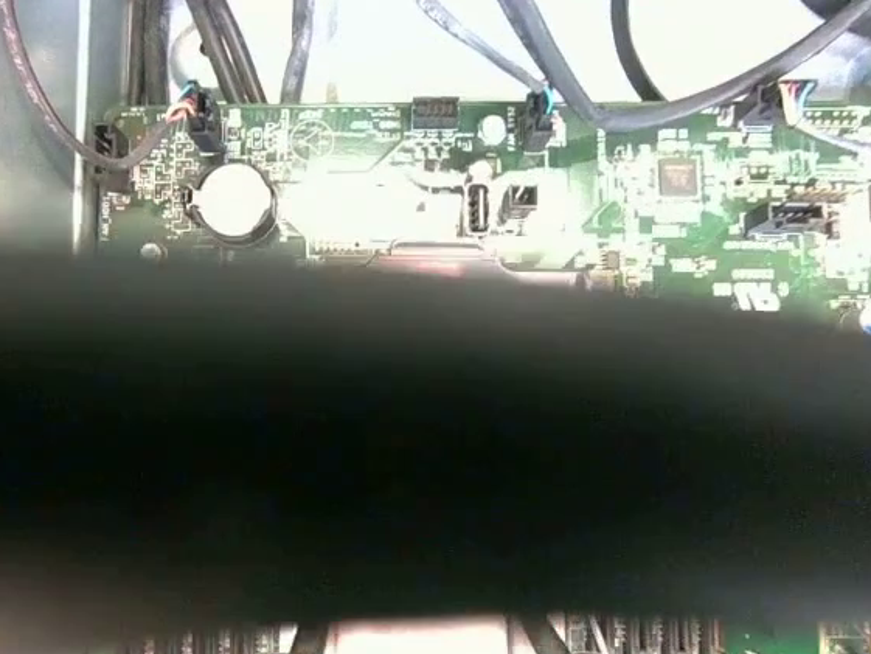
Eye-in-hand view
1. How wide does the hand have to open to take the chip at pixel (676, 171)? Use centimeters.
1.1 centimeters.
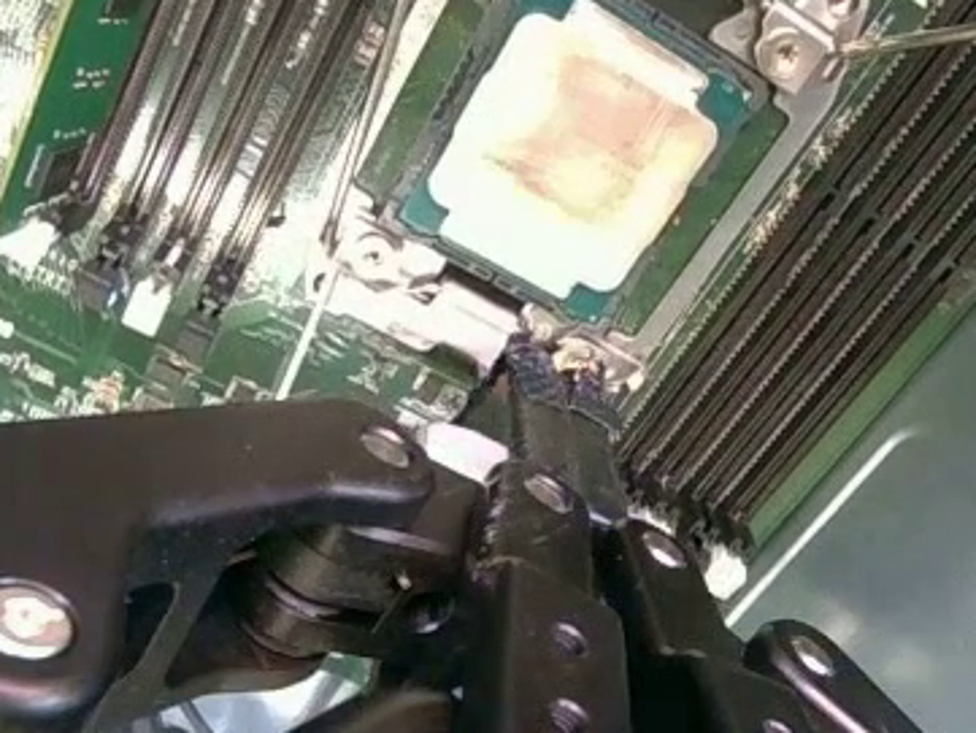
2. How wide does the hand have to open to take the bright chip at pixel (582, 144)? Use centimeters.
4.3 centimeters.
